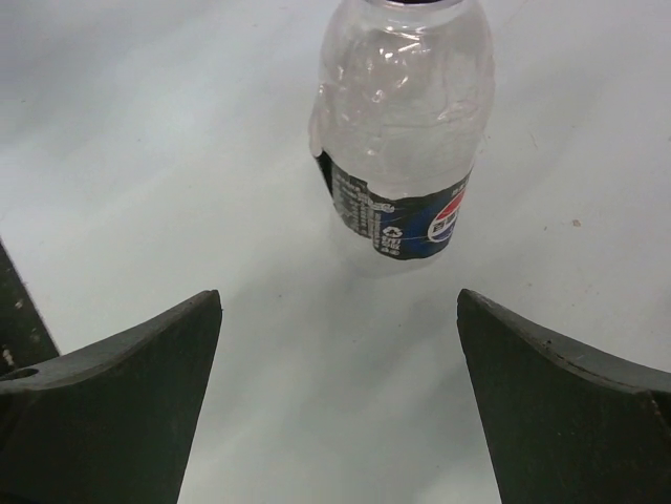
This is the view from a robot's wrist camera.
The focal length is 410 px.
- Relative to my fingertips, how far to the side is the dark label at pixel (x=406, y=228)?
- right: 0.025 m
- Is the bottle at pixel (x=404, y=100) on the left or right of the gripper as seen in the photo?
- right
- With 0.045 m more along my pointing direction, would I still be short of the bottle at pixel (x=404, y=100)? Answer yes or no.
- no
